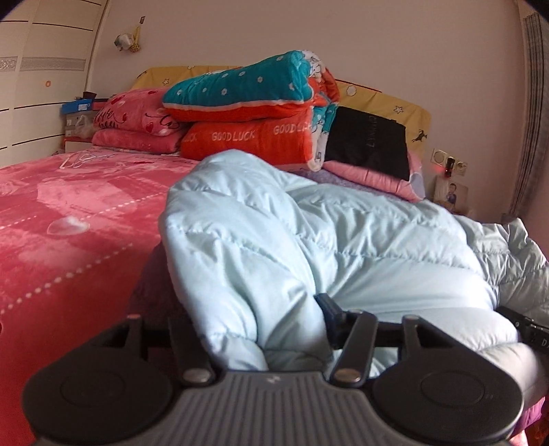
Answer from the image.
In this image, is the surface at (381, 81) over 200 centimetres away from the camera? Yes or no? Answer: no
In this image, is the surface at (410, 151) over 230 centimetres away from the camera? Yes or no? Answer: no
In this image, is the surface at (77, 295) over 10 centimetres away from the camera? Yes or no? Answer: yes
In this image, is the surface at (261, 36) over 90 centimetres away from the camera? Yes or no? Answer: yes
In this image, is the surface at (463, 176) over 300 centimetres away from the camera? Yes or no? Answer: no
In this image, is the surface at (427, 175) over 60 centimetres away from the camera? Yes or no? Answer: yes
